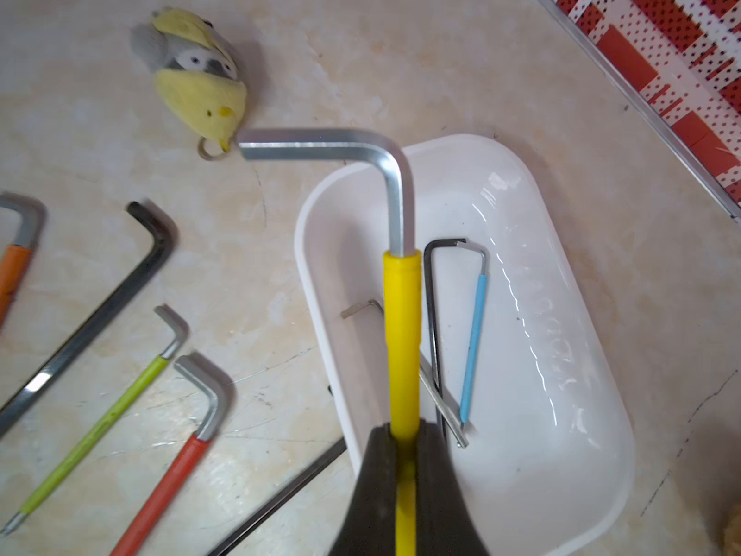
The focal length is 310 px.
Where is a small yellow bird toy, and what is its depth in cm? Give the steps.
Location: (200, 91)
Edges: (161, 99), (236, 55)
Size in pixels = sqrt((236 - 161)^2 + (99 - 55)^2) = 87 px
Actual size: about 6.5 cm
Distance from the camera = focal length * actual size / size in pixels = 310 * 6.5 / 87 = 23.2 cm
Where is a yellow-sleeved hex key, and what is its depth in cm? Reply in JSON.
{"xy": [402, 312], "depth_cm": 7.5}
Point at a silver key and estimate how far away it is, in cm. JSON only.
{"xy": [441, 404], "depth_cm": 24.4}
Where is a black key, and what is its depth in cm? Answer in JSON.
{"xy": [430, 312], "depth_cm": 25.6}
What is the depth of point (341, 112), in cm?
28.3
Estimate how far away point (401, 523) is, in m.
0.089
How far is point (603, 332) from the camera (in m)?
0.271
